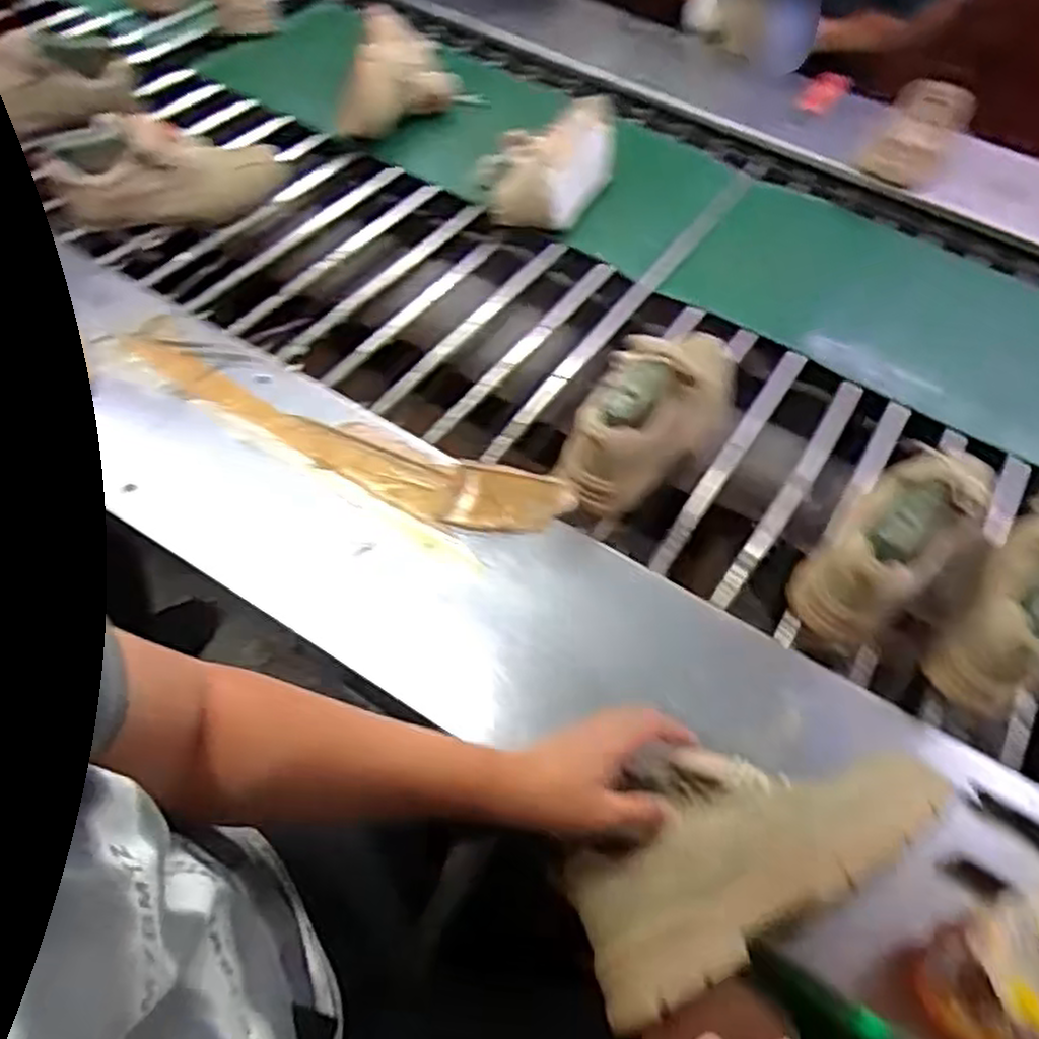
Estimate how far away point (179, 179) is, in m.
0.993
